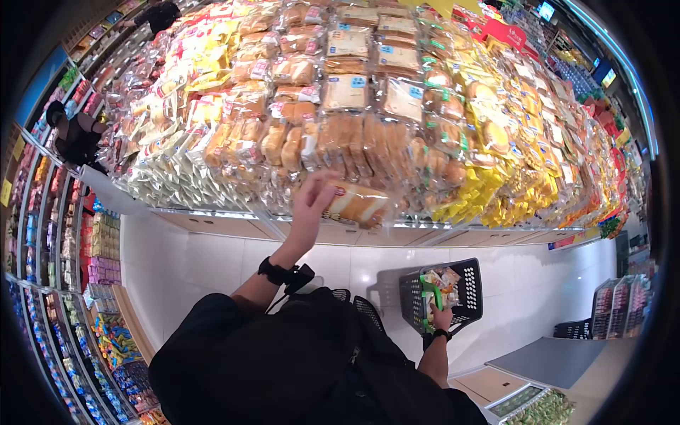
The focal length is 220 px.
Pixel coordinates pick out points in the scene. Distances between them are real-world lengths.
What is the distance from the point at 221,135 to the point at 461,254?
1.785m

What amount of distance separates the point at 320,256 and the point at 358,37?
4.161 feet

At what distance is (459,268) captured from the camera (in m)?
1.155

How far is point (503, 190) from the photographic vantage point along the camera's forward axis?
0.542 metres

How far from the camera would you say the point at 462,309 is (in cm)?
106.8

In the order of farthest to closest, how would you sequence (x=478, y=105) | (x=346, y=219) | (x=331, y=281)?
(x=331, y=281) → (x=478, y=105) → (x=346, y=219)

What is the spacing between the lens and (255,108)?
515 mm

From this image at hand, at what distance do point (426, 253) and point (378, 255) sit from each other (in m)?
0.385

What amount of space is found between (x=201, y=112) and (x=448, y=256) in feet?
5.844

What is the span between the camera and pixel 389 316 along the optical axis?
1313 mm

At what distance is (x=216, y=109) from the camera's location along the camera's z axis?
0.526 meters

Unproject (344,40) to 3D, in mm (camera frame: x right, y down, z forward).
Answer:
(36, -498, 499)

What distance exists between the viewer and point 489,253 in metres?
1.565

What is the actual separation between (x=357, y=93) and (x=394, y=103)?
0.098 metres

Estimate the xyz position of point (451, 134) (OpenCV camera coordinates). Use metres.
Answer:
(0.283, -0.180, 0.443)

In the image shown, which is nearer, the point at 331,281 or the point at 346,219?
the point at 346,219

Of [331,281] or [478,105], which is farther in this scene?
[331,281]

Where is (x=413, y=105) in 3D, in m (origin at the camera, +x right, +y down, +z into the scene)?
(0.214, -0.277, 0.504)

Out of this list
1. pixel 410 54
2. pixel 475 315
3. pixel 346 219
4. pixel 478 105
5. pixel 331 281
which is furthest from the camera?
pixel 331 281

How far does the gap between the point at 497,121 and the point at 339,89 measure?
0.437 metres

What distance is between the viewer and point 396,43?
19.87 inches

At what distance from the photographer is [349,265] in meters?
1.458

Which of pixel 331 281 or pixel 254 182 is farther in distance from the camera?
pixel 331 281
